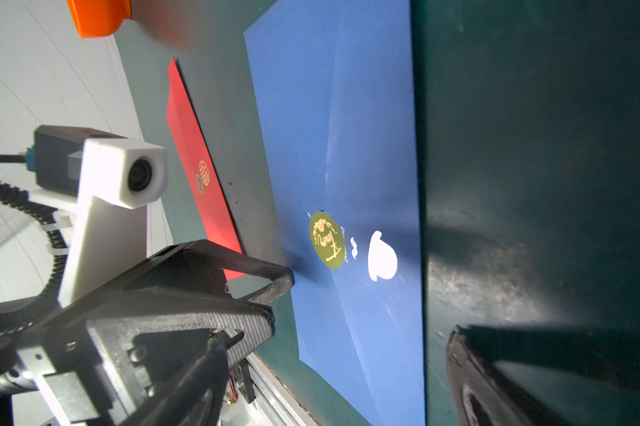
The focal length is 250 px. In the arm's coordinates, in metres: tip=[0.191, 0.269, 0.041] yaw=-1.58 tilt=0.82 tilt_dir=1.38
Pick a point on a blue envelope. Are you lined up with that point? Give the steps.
Blue envelope: at (330, 52)
Going straight down, the gripper lands at: (386, 312)
Gap right in the image ≈ -0.036 m
Gap up in the image ≈ 0.107 m
Image right, in the arm's axes = (cos(yaw), sin(yaw)) = (cos(-1.58), sin(-1.58)) = (-0.009, -1.000)
Image up, in the arm's axes = (-sin(yaw), cos(yaw)) = (1.000, -0.009)
Move = gap right × image right + gap up × image up = -0.036 × (-0.009, -1.000) + 0.107 × (1.000, -0.009) = (0.107, 0.035) m
Target = tip + move = (0.191, 0.269) + (0.107, 0.035) = (0.298, 0.304) m
Length of the move = √(0.107² + 0.035²) = 0.113 m
Lined up (within 0.02 m)? 0.113 ≥ 0.02, so no
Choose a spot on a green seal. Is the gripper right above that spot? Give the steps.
Green seal: at (325, 231)
Going straight down, the gripper lands at: (386, 312)
Gap right in the image ≈ -0.042 m
Gap up in the image ≈ 0.027 m
Image right, in the arm's axes = (cos(yaw), sin(yaw)) = (cos(-1.58), sin(-1.58)) = (-0.009, -1.000)
Image up, in the arm's axes = (-sin(yaw), cos(yaw)) = (1.000, -0.009)
Move = gap right × image right + gap up × image up = -0.042 × (-0.009, -1.000) + 0.027 × (1.000, -0.009) = (0.027, 0.042) m
Target = tip + move = (0.191, 0.269) + (0.027, 0.042) = (0.218, 0.311) m
Length of the move = √(0.027² + 0.042²) = 0.050 m
Lined up (within 0.02 m)? 0.050 ≥ 0.02, so no
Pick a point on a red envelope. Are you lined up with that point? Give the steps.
Red envelope: at (186, 134)
Going straight down, the gripper lands at: (386, 312)
Gap right in the image ≈ -0.275 m
Gap up in the image ≈ 0.068 m
Image right, in the arm's axes = (cos(yaw), sin(yaw)) = (cos(-1.58), sin(-1.58)) = (-0.009, -1.000)
Image up, in the arm's axes = (-sin(yaw), cos(yaw)) = (1.000, -0.009)
Move = gap right × image right + gap up × image up = -0.275 × (-0.009, -1.000) + 0.068 × (1.000, -0.009) = (0.070, 0.274) m
Target = tip + move = (0.191, 0.269) + (0.070, 0.274) = (0.261, 0.543) m
Length of the move = √(0.070² + 0.274²) = 0.283 m
Lined up (within 0.02 m)? 0.283 ≥ 0.02, so no
